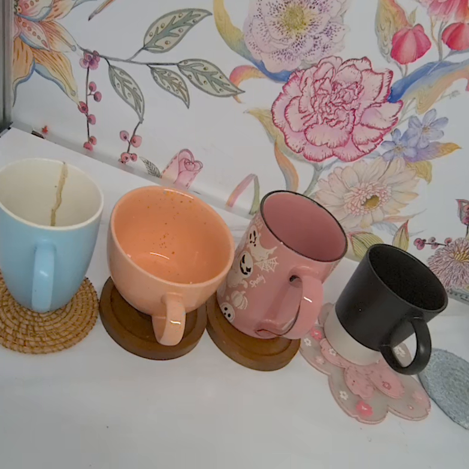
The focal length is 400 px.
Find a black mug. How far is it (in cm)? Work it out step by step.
Pixel: (393, 298)
Endpoints: (365, 364), (419, 260)
Size in pixels = √((419 - 365)² + (364 - 260)²) = 117 px
Real size ≈ 12.1 cm
Distance = focal length × real size / size in pixels = 400 × 12.1 / 117 = 41.4 cm
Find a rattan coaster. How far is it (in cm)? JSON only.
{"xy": [37, 333], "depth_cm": 34.8}
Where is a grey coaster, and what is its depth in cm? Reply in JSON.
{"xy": [456, 386], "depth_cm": 47.7}
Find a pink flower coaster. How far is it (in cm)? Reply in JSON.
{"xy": [372, 393], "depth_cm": 43.4}
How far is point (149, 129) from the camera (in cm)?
58.1
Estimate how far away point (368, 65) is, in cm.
49.6
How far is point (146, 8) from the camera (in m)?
0.49
